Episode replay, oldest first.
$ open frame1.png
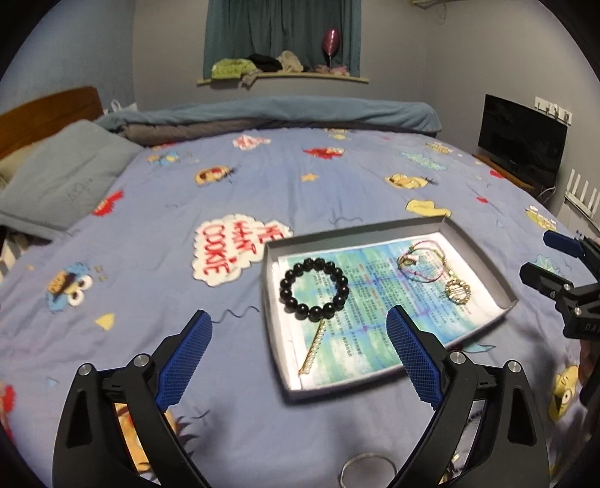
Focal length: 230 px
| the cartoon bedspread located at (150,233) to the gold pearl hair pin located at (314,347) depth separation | 135 mm |
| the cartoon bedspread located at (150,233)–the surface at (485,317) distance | 531 mm |
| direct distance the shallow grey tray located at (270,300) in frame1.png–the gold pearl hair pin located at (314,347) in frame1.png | 67 mm |
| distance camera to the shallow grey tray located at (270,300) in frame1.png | 239 mm |
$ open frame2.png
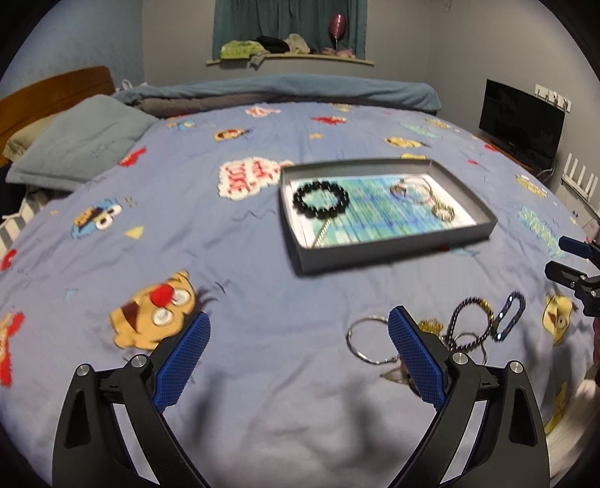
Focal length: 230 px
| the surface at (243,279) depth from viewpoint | 227 mm |
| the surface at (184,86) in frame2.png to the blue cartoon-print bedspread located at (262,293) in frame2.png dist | 1219 mm |
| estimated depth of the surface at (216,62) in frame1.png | 1520 mm |
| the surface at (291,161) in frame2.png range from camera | 432 mm |
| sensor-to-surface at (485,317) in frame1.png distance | 213 mm |
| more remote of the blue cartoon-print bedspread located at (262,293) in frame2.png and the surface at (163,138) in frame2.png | the surface at (163,138) in frame2.png |
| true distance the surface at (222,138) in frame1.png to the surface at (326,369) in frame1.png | 908 mm |
